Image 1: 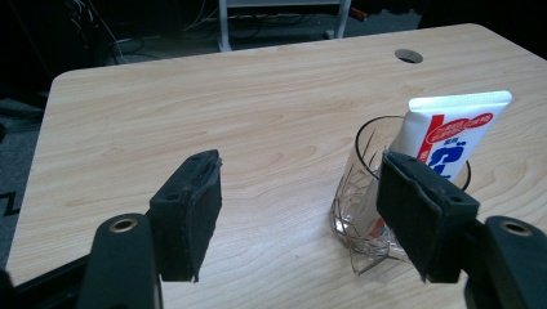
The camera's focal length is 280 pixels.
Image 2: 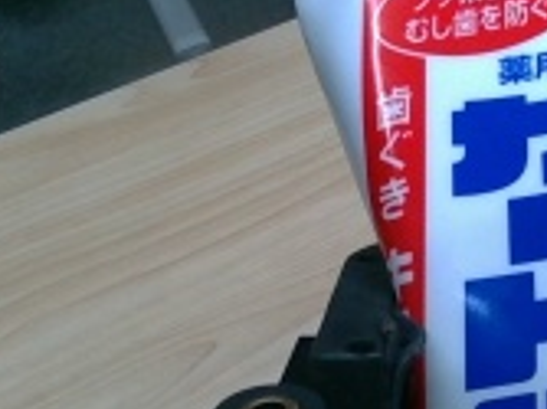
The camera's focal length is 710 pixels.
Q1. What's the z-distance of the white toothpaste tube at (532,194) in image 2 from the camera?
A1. Looks like 7.7 centimetres.

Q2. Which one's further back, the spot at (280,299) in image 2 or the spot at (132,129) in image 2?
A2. the spot at (132,129) in image 2

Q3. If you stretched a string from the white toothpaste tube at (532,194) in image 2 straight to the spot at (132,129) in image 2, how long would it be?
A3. ~33.6 centimetres

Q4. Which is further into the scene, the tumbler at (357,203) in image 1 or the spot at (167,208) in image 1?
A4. The tumbler at (357,203) in image 1 lies farther out.

